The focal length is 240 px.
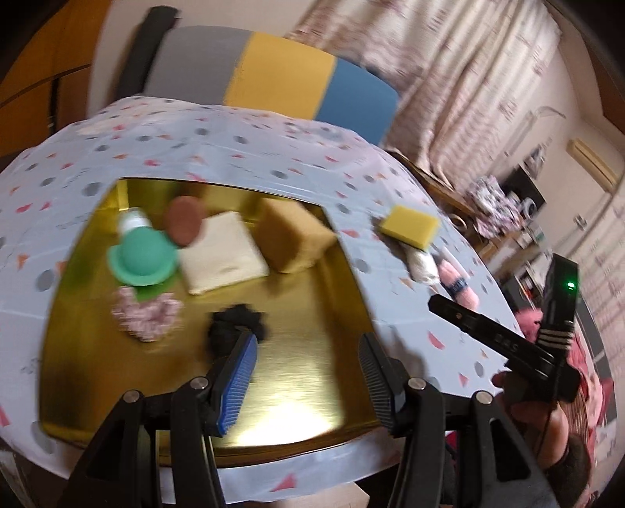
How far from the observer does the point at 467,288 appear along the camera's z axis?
419 mm

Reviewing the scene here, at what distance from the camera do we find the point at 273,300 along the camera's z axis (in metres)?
0.252

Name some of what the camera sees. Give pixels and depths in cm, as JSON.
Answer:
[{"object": "folded cream cloth", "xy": [221, 256], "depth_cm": 23.4}, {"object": "small white bottle", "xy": [133, 223], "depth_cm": 19.5}, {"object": "gold tray", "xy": [313, 336], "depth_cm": 24.2}, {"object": "pink scrunchie", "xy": [147, 317], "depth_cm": 16.4}, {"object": "tan sponge block", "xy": [293, 238], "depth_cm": 24.1}, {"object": "green dome-shaped lid", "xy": [141, 262], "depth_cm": 18.8}]

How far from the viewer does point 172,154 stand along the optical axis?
14.02 inches

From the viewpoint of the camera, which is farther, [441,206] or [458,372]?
[441,206]

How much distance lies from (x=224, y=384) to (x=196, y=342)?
0.441ft

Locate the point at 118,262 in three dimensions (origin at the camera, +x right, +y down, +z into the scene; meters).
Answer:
(-0.182, -0.010, 0.178)

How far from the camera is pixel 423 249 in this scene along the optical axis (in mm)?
407

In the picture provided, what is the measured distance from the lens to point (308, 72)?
74.1 centimetres

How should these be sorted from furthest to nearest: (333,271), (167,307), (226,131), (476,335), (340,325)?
(226,131) > (333,271) > (340,325) > (167,307) > (476,335)

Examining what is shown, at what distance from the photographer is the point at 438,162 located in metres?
1.163

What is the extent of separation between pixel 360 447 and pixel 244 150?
0.568 meters

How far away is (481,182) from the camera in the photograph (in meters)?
1.489

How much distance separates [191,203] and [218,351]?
16.1cm

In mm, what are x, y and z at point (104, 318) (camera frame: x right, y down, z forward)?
(-185, 41, 158)

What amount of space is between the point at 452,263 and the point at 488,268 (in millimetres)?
2170

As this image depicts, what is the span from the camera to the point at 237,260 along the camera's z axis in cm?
23.9

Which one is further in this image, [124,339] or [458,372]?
[458,372]
